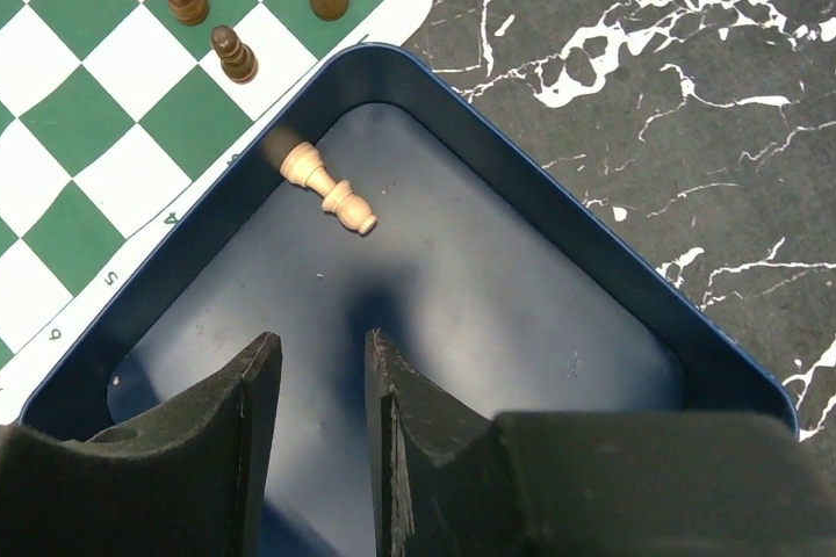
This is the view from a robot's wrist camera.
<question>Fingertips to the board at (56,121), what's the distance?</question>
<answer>~6.5 in.</answer>
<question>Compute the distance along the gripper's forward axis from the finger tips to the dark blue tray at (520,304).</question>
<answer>~1.6 in.</answer>
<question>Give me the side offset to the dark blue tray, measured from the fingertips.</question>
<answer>3.1 in to the right.</answer>
